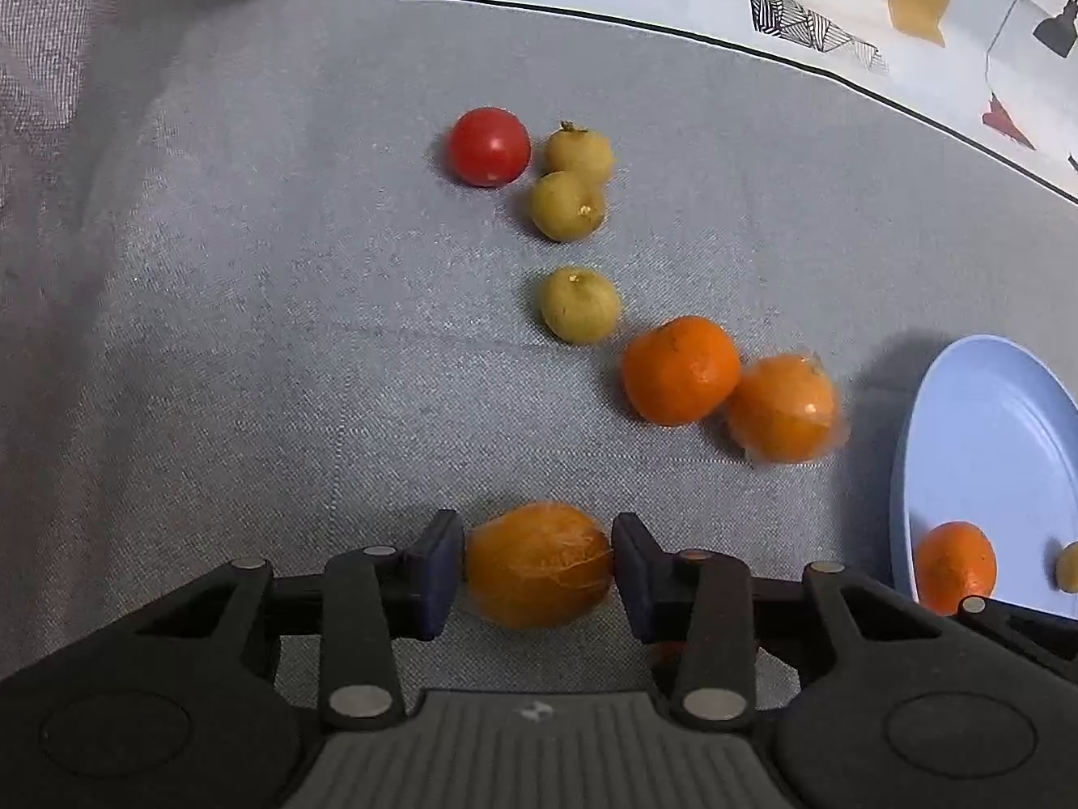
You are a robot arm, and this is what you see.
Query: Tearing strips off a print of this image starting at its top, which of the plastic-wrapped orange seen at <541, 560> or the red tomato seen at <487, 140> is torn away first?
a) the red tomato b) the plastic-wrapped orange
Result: a
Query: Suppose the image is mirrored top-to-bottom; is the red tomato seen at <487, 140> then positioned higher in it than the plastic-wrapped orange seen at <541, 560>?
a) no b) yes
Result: a
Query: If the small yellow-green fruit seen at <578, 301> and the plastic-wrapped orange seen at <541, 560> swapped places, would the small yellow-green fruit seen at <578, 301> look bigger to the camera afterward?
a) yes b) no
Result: a
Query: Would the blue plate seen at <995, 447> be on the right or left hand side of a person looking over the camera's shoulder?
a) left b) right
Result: b
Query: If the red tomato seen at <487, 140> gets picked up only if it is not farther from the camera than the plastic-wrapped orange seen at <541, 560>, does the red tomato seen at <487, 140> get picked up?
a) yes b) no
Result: b
